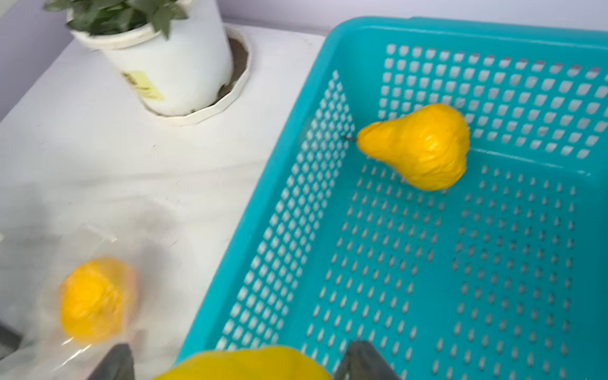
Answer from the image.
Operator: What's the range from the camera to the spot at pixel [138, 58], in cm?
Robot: 33.8 centimetres
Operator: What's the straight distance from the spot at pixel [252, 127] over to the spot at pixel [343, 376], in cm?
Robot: 35.6 centimetres
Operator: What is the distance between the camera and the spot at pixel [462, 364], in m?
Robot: 0.290 metres
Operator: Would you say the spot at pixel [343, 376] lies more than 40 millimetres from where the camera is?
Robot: Yep
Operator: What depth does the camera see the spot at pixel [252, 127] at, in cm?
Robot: 42.5 centimetres
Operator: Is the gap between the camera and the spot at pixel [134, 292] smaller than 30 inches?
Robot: Yep
